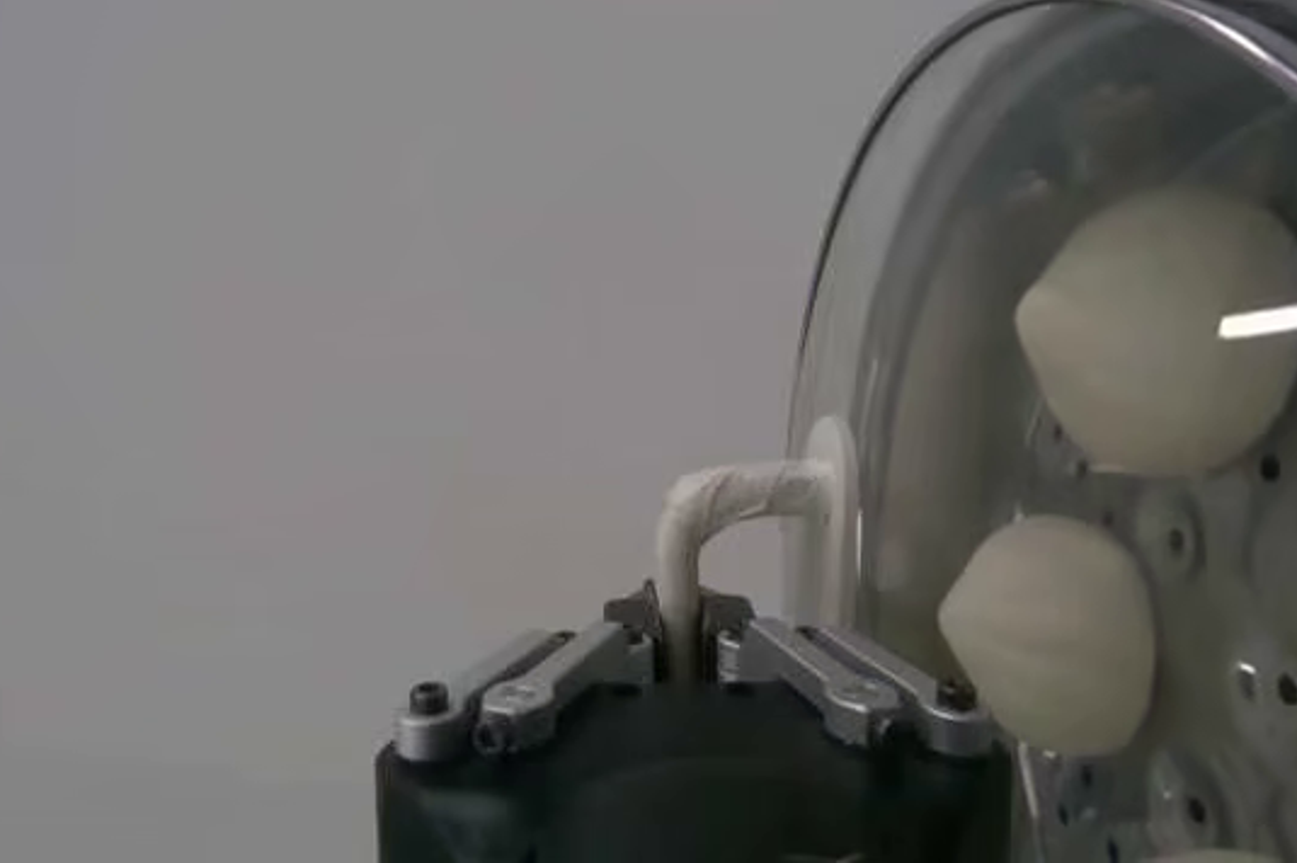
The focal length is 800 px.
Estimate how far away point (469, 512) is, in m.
0.527
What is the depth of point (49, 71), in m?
0.500
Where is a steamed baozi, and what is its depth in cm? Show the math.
Position in the image: (1160, 326)
Endpoints: (1112, 205), (1238, 456)
Size in the image = sqrt((1238 - 1112)^2 + (456 - 205)^2) = 281 px
Actual size ≈ 7.1 cm
Depth = focal length * actual size / size in the image = 800 * 7.1 / 281 = 20.2 cm
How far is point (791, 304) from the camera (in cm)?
53.1
